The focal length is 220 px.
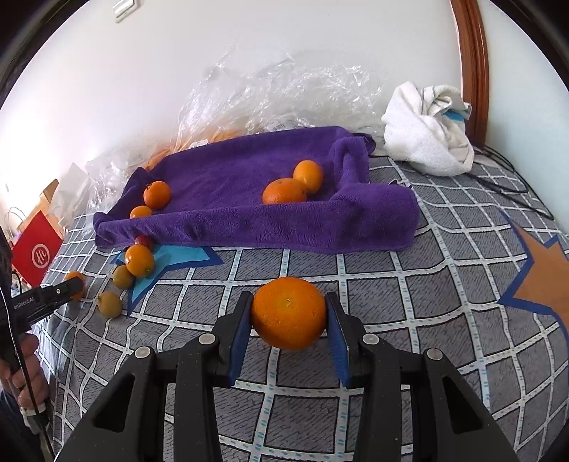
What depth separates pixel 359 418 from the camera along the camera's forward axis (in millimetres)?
80

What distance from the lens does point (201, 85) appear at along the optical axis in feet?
1.07

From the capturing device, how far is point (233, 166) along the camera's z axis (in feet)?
1.05

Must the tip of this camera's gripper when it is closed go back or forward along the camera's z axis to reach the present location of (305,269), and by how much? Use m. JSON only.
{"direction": "forward", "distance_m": 0.032}

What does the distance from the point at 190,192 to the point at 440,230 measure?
30.5 cm

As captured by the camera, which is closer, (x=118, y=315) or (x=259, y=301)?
(x=259, y=301)

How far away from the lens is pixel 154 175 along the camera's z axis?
326 mm

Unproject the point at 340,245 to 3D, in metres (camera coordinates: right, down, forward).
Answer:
(0.039, 0.003, 0.164)

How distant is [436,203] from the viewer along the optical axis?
0.607 ft

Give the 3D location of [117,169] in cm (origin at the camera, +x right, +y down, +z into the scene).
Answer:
(-37.6, -16.1, 35.5)

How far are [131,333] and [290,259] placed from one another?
15.2 centimetres

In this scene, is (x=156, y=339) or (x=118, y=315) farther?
(x=118, y=315)

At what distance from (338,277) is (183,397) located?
12.4cm

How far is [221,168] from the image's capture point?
0.32 metres

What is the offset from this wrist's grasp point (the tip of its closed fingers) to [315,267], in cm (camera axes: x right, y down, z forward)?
(1.9, -1.7, 3.2)

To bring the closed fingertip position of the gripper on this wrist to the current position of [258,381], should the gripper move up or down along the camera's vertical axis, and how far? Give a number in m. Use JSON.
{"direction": "down", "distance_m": 0.044}

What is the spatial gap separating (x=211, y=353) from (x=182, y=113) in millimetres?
496

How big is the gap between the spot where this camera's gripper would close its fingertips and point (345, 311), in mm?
36

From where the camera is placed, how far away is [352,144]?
20.9 centimetres

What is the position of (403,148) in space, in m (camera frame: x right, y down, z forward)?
(0.141, -0.115, 0.226)

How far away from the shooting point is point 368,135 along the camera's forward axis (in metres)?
0.28

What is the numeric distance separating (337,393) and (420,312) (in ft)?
0.24

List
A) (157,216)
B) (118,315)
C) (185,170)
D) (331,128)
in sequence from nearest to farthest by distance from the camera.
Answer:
(118,315), (157,216), (331,128), (185,170)

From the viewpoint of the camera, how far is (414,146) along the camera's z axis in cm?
21.1

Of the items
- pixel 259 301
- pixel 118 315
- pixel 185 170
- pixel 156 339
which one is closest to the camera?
pixel 259 301

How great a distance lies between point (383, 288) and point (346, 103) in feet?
1.17

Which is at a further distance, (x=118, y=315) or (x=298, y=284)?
(x=118, y=315)
